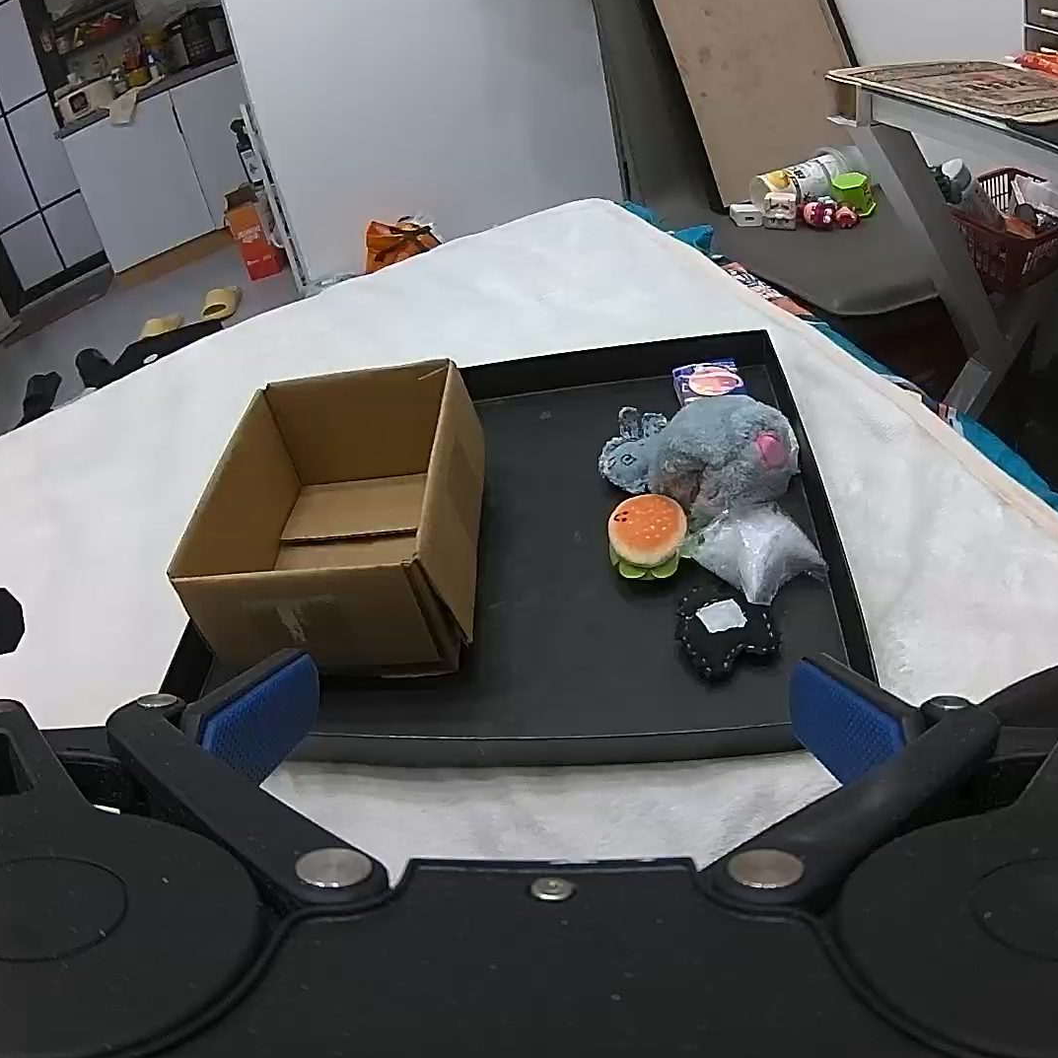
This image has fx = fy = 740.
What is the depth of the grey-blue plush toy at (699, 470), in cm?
44.6
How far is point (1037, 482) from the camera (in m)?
0.428
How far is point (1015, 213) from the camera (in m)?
0.707
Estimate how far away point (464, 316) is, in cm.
75.5
